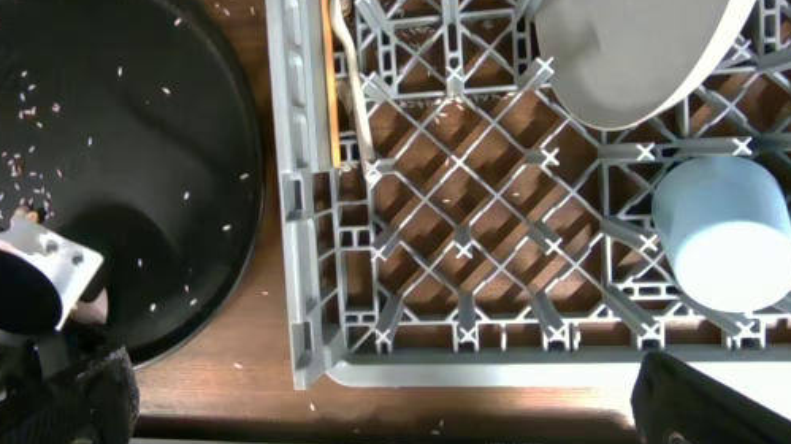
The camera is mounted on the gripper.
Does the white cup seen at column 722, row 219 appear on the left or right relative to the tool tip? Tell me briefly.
Right, that's it.
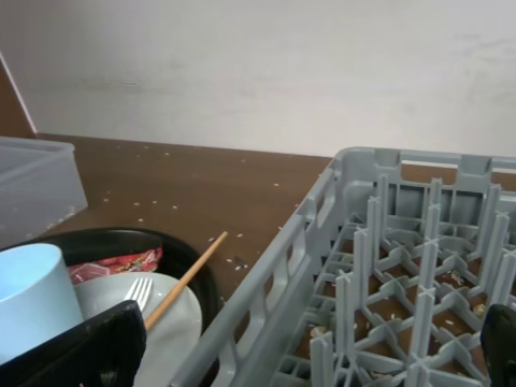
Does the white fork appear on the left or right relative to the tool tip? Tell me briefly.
Left, that's it.
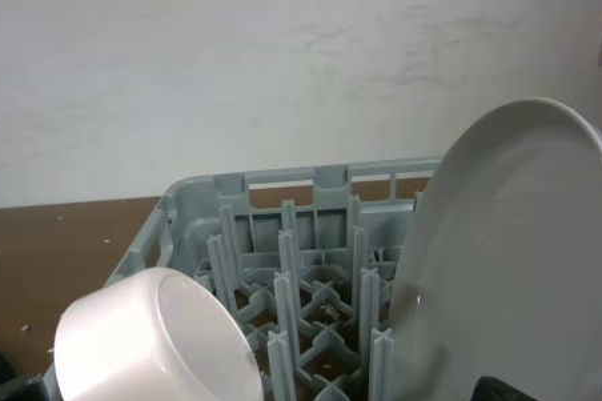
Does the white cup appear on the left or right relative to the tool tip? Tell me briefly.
Left, that's it.
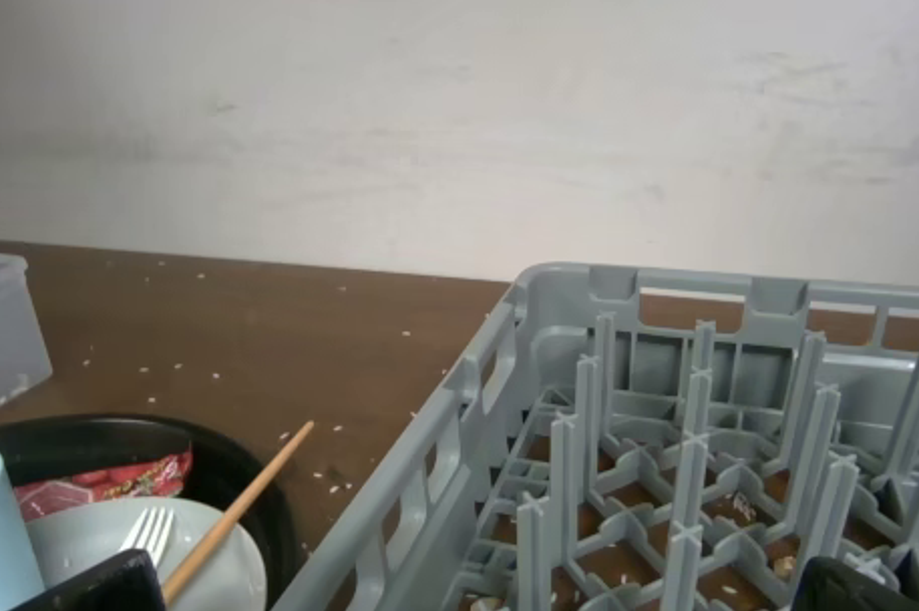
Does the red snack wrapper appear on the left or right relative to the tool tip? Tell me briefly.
Left, that's it.
